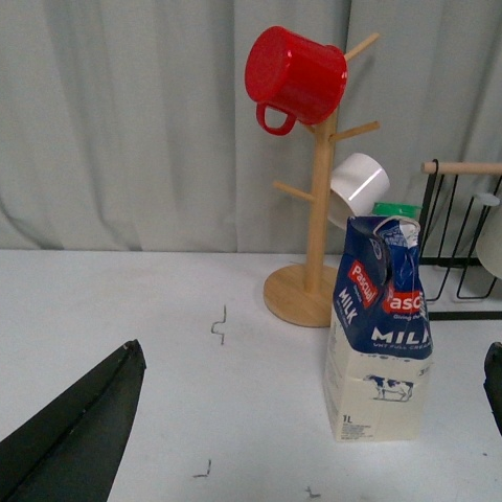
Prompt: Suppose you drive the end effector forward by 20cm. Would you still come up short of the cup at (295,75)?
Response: yes

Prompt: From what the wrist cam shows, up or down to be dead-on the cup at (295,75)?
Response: up

